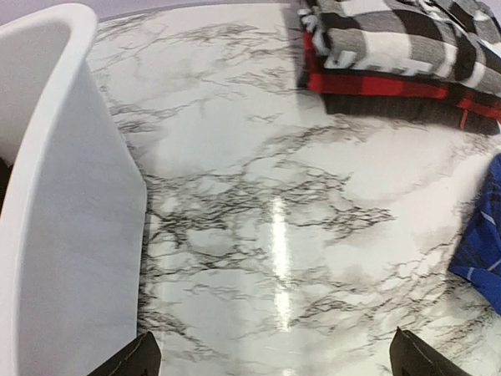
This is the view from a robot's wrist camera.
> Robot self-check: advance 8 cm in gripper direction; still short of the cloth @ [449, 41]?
Yes
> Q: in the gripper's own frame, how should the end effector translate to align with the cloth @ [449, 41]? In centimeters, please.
You'd go 15.1 cm to the right and 14.0 cm up.
